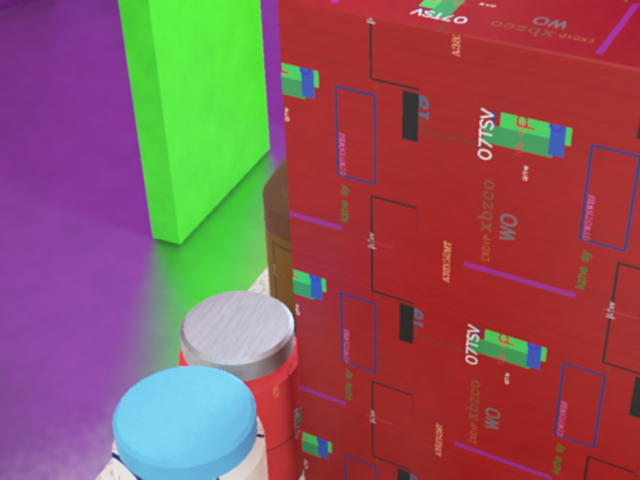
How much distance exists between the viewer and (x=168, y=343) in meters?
1.721

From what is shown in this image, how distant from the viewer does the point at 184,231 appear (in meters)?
1.934

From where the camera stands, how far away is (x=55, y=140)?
88.33 inches

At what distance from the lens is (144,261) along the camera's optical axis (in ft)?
6.226

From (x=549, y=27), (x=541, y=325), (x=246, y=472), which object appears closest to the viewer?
(x=549, y=27)

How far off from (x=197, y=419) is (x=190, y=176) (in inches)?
57.13

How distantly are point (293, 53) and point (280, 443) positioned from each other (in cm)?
22.0

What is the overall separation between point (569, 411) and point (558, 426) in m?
0.011

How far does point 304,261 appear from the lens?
49.0cm

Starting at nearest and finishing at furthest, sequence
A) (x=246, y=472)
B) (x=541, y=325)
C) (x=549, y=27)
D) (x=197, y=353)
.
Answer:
(x=549, y=27), (x=541, y=325), (x=246, y=472), (x=197, y=353)

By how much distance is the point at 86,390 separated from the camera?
5.380ft

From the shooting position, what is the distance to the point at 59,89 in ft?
7.954

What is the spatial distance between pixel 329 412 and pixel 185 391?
79 mm

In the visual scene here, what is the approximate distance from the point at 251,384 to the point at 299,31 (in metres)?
0.189

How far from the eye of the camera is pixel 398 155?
1.421ft

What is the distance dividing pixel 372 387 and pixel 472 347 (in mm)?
64

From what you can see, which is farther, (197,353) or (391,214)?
(197,353)

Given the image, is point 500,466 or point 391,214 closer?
point 391,214

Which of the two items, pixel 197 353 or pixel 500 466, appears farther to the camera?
pixel 197 353

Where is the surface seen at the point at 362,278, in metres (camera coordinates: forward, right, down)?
(0.478, 0.018, 0.017)

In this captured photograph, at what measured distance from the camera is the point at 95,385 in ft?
5.407

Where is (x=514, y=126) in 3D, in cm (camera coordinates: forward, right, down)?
(40.0, 7.0, -4.1)

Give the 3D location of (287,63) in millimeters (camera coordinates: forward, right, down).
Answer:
(436, -13, -69)
